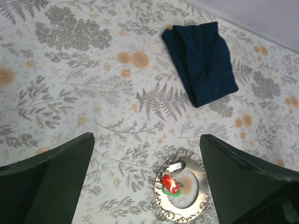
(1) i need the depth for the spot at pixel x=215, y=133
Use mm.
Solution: 484mm
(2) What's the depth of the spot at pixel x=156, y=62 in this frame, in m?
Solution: 0.46m
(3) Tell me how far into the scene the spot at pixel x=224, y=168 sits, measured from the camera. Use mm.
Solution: 106mm
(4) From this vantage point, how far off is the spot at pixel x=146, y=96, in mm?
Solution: 425mm
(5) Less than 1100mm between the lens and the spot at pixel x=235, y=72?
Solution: Yes
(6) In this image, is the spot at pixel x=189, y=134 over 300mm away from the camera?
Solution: Yes
